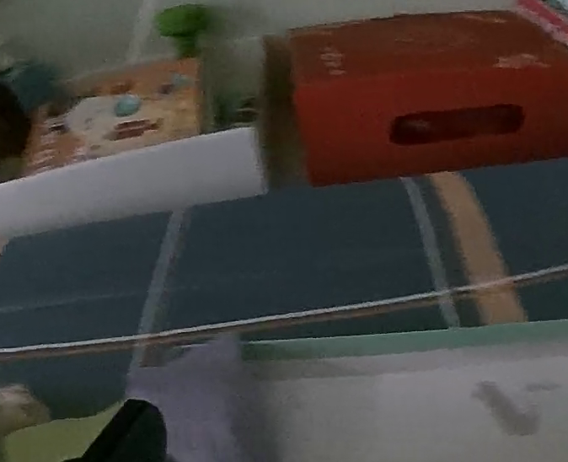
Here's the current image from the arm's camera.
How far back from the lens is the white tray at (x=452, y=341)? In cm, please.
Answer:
25.9
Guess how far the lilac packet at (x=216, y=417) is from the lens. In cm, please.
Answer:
23.0
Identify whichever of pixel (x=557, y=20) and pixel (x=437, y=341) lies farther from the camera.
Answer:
pixel (x=557, y=20)
